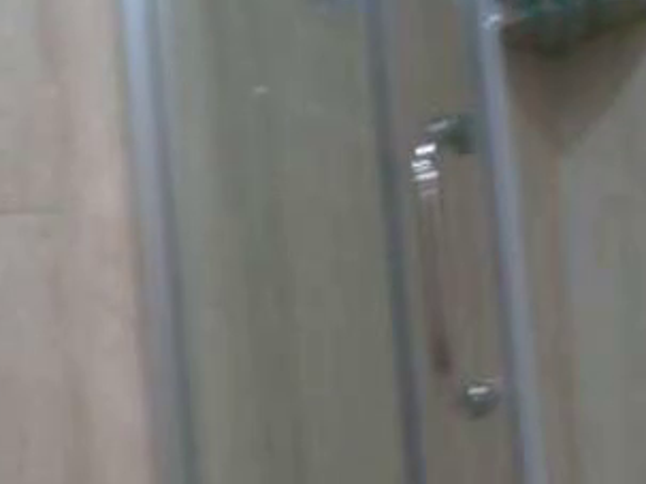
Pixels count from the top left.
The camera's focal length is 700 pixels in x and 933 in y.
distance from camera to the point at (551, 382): 107.5 cm.
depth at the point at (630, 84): 109.9 cm.
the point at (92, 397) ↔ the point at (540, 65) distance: 83.8 cm.
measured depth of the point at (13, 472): 67.3 cm.
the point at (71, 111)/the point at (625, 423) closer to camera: The point at (71, 111).
